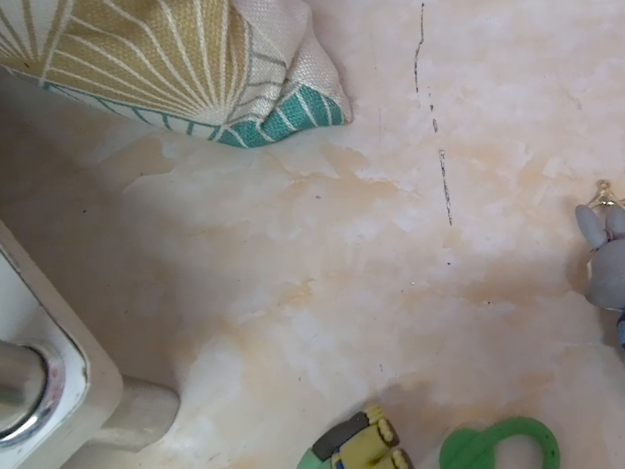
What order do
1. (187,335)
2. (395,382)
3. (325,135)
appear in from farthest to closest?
(325,135) → (187,335) → (395,382)

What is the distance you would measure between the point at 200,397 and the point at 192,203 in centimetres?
9.8

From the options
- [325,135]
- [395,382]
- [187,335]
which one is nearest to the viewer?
[395,382]

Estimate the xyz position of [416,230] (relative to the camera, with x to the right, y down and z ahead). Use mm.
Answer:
(53, -2, 229)

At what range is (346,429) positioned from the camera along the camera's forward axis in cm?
18.3

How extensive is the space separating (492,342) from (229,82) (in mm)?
165

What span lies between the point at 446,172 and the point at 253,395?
138 mm

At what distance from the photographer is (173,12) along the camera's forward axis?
0.215 m

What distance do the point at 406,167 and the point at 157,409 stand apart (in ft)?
0.511

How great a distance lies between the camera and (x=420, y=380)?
19.6cm

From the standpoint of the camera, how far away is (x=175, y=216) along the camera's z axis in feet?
0.901

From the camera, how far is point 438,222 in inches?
8.97

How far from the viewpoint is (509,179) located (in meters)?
0.227

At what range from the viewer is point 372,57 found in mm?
290

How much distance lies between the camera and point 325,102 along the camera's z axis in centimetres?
26.2

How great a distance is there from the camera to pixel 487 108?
0.251 metres

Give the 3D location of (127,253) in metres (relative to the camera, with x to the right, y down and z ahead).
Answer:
(-0.088, 0.010, 0.273)

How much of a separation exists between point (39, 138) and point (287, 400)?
0.215 meters

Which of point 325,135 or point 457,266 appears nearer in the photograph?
point 457,266

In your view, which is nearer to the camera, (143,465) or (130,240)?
(143,465)

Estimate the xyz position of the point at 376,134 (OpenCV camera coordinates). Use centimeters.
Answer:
(3.8, -5.2, 26.4)

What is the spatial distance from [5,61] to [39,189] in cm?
7.6

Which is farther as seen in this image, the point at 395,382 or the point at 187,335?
the point at 187,335
